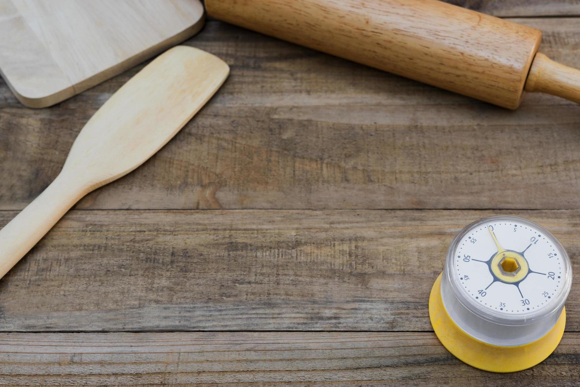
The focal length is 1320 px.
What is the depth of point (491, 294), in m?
0.706
